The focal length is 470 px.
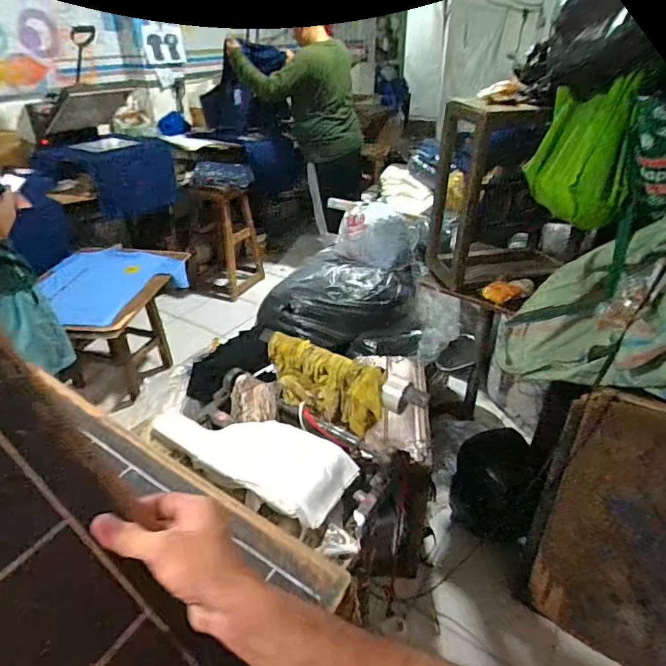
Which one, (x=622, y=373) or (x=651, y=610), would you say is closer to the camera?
(x=622, y=373)

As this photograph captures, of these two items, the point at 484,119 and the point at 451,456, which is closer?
the point at 484,119

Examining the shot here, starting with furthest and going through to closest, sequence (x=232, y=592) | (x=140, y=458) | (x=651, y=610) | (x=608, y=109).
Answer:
1. (x=651, y=610)
2. (x=608, y=109)
3. (x=140, y=458)
4. (x=232, y=592)

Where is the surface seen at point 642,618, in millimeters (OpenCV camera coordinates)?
(794, 733, 1201)

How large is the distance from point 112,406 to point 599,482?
2177 millimetres

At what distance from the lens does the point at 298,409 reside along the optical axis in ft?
3.712

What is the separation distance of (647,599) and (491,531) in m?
0.526

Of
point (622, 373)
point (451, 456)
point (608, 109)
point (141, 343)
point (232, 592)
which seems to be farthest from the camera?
point (141, 343)

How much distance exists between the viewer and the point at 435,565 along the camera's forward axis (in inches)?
61.07

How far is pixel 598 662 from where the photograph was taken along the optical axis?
1.376 metres

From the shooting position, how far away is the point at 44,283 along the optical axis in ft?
6.934

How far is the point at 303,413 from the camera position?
1125 mm

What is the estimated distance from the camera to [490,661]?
1.368 m

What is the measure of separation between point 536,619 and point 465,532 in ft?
1.105

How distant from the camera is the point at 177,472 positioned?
2.427 feet

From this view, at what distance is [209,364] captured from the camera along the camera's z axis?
1.914 meters

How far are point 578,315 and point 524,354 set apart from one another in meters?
0.196

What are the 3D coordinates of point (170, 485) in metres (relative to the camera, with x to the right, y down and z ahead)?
(-0.252, 0.236, 0.725)

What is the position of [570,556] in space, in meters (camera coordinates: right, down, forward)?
(0.671, 0.632, 1.322)

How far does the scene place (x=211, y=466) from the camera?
974mm

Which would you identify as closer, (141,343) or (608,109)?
(608,109)

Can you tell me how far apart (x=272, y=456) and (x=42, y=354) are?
1099 mm

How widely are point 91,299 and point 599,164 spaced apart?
6.950 feet
